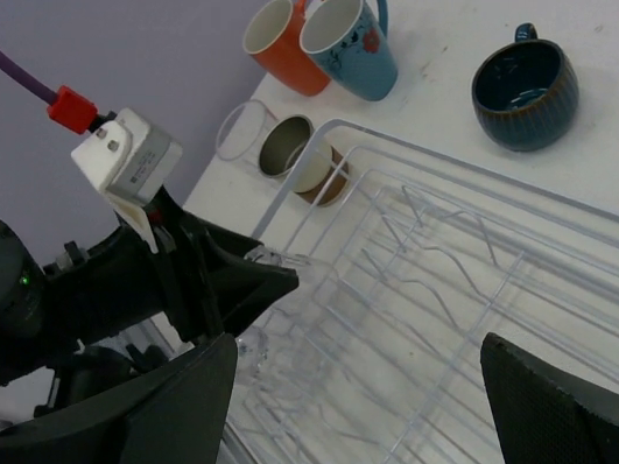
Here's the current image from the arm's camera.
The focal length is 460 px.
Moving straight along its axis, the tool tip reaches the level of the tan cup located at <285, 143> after 15 in.
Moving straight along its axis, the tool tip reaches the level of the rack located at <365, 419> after 3 in.
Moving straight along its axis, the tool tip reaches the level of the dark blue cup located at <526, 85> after 13 in.
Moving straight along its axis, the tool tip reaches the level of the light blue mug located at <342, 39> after 16 in.
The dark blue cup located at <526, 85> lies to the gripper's right.
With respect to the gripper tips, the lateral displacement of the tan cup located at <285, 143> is 3 in left.
